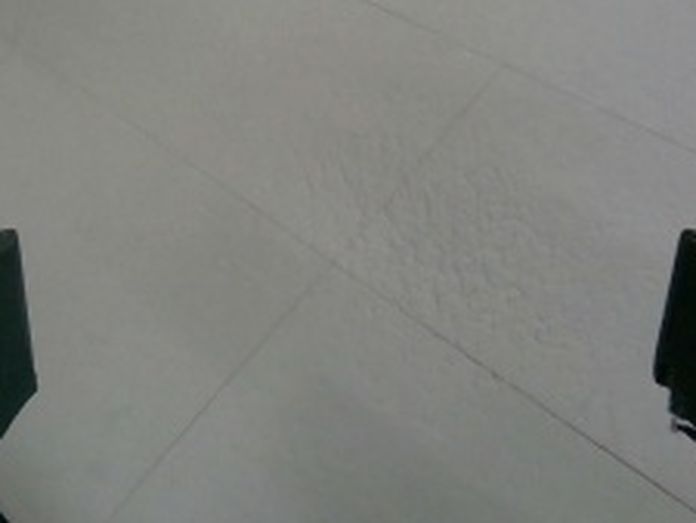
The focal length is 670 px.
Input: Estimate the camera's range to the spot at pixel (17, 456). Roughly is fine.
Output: 18 cm.
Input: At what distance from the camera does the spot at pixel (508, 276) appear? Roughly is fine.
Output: 20 cm.
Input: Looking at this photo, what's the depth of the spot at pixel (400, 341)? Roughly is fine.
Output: 19 cm.
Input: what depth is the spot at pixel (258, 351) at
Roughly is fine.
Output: 19 cm.
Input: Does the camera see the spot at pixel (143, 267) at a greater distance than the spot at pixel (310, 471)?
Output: Yes.
